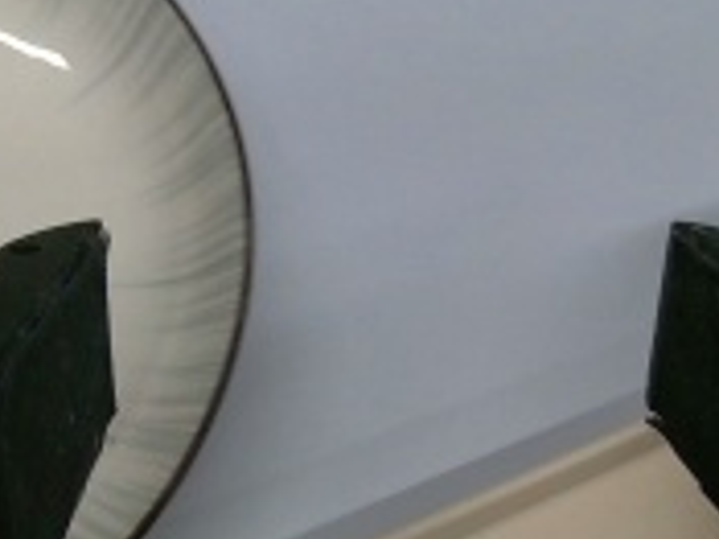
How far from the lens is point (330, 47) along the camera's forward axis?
231 millimetres

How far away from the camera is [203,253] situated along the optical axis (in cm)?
19.6

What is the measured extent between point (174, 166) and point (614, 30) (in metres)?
0.138

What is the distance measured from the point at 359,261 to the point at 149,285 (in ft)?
0.163

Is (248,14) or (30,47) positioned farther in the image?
(248,14)

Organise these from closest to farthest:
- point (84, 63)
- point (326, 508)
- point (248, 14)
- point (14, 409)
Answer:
point (14, 409) < point (326, 508) < point (84, 63) < point (248, 14)

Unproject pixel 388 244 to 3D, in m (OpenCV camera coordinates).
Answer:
(0.006, -0.006, 0.215)

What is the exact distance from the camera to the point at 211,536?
0.178 meters

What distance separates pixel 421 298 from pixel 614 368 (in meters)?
0.051

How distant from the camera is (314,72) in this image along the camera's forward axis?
22.7 cm

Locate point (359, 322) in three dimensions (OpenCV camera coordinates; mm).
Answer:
(0, 12, 205)

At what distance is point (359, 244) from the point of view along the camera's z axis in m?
0.212

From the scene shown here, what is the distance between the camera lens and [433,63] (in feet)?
0.784

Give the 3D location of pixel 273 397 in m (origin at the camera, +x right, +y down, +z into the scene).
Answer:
(-0.019, 0.028, 0.193)

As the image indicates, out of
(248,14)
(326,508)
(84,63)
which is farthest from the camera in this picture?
(248,14)

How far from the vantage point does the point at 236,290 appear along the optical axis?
0.620ft

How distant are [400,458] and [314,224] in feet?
0.190

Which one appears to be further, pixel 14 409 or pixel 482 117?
pixel 482 117

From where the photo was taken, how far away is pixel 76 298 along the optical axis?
3.51 inches

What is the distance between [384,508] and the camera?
0.625 feet

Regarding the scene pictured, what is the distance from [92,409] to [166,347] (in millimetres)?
90

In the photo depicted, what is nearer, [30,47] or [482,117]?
[30,47]

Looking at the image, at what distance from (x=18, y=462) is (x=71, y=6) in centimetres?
16.2
